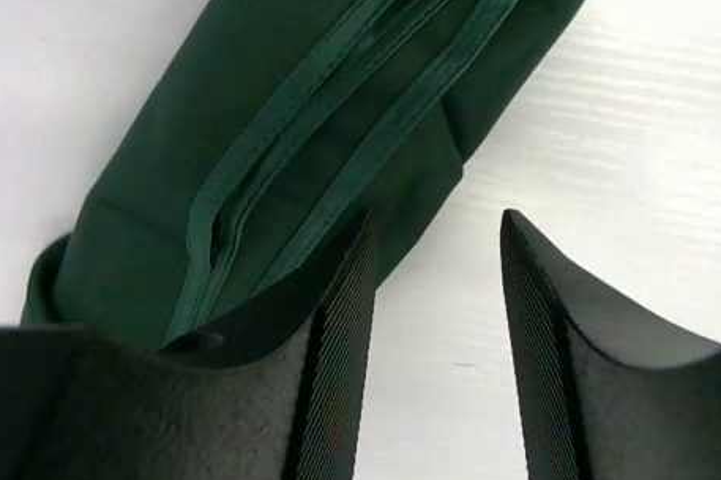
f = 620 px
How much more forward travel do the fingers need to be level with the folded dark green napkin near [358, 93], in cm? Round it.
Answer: 4 cm
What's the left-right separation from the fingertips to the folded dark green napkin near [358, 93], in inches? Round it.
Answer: 1 in to the left
